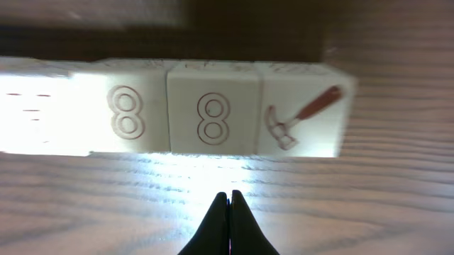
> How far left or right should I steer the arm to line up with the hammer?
right 0.7 inches
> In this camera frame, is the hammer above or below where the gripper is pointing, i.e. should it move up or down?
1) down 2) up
2)
